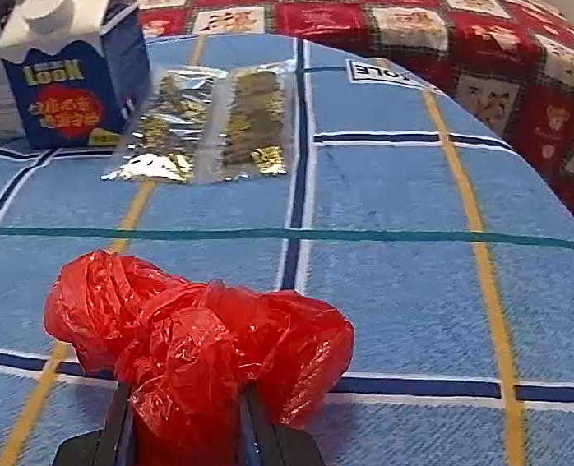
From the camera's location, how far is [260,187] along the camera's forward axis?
0.247 metres

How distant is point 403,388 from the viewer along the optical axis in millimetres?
155

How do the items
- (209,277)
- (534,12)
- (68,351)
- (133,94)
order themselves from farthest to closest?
(534,12)
(133,94)
(209,277)
(68,351)

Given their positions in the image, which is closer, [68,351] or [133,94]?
[68,351]

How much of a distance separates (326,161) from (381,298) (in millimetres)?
95

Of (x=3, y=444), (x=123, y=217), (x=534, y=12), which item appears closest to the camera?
(x=3, y=444)

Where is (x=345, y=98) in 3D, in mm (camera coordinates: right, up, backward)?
(38, 82, -304)

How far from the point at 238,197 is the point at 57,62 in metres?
0.140

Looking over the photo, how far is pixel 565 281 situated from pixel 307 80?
0.205 m

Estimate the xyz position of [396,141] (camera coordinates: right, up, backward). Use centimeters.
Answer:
(6.1, 4.9, -26.9)

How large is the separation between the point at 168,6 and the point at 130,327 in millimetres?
528

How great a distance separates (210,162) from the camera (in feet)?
0.876

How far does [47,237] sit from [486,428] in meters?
0.207

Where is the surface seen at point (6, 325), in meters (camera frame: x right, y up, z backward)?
(-0.114, -0.037, -0.183)

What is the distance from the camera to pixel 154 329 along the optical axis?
11.5 centimetres

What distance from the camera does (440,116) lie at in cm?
28.8

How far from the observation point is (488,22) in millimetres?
506

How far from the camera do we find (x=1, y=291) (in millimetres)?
198

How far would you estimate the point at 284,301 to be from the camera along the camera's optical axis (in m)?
0.128

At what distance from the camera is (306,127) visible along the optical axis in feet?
0.925

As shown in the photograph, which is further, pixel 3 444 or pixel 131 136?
pixel 131 136

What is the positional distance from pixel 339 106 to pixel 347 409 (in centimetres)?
19.5

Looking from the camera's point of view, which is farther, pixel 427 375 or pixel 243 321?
pixel 427 375
